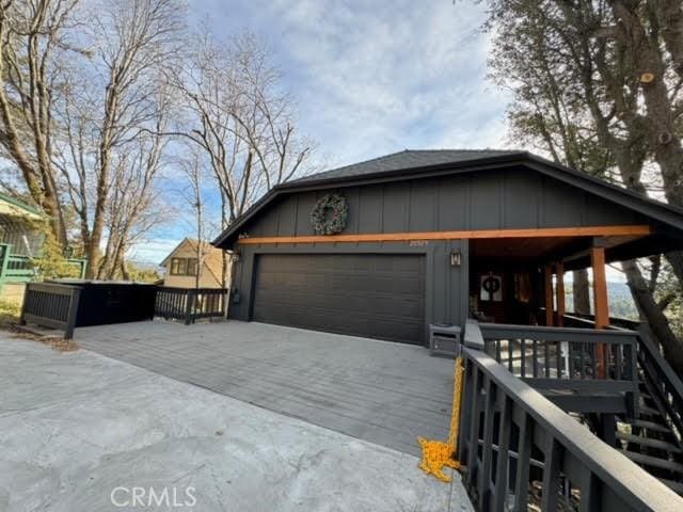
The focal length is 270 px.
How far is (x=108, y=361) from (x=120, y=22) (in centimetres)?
1208

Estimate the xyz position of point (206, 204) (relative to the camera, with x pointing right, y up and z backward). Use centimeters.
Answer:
(-695, 266, -1409)

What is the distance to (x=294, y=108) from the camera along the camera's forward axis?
11.4 meters

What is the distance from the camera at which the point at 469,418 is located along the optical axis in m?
1.90

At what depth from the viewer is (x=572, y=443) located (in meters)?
0.83

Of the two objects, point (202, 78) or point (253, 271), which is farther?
point (202, 78)

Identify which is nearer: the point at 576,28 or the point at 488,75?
the point at 576,28

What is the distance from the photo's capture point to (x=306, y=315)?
6.63 m

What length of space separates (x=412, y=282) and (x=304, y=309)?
8.85ft

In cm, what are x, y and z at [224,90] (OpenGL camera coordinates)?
(-443, 629, -1038)

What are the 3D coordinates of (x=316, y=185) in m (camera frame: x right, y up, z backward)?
(-0.61, 1.72, -6.64)

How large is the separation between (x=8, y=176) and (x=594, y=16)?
1835 centimetres

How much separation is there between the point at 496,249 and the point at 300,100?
30.4 feet

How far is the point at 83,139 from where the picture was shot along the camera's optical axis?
1048 cm

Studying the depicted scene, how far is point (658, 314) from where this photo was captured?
6.22 m

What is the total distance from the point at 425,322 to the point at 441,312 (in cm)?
37

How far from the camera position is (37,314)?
5105 millimetres

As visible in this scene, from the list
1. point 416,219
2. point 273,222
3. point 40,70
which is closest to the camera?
point 416,219

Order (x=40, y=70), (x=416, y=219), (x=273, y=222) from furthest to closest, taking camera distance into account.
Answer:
(x=40, y=70), (x=273, y=222), (x=416, y=219)

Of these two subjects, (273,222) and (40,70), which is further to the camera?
(40,70)

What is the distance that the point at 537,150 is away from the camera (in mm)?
9281

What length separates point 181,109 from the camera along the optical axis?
34.2ft

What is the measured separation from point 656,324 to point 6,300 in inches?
652
